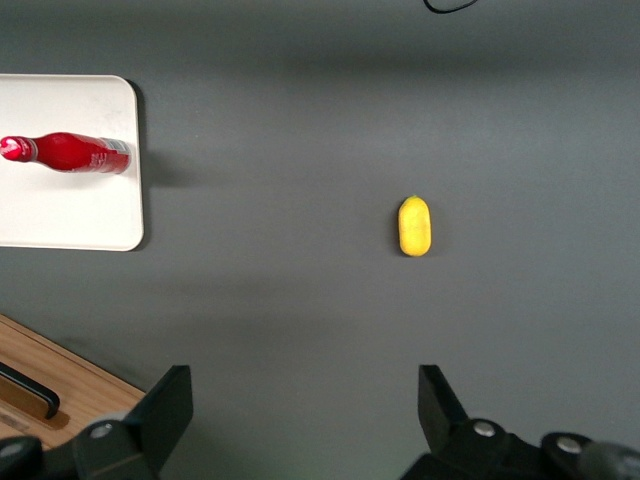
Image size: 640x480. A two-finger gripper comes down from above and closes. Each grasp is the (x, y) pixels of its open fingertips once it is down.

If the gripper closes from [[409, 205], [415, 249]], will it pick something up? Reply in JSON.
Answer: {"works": false, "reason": "too_narrow"}

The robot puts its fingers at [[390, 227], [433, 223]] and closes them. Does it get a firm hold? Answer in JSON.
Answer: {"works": true}

